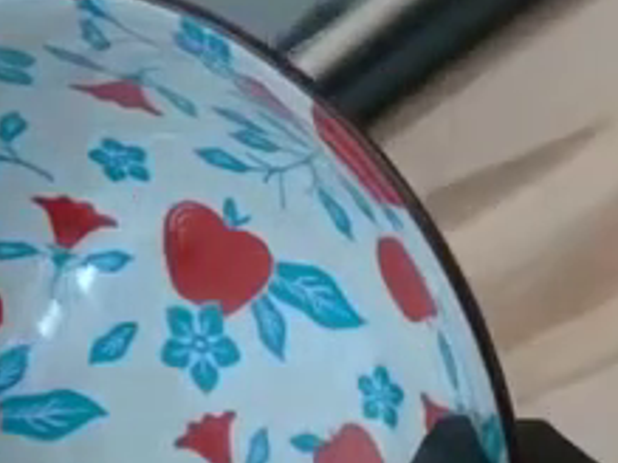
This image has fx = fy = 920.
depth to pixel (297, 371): 14.7 centimeters
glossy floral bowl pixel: (94, 317)
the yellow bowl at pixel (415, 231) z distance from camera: no yellow bowl visible
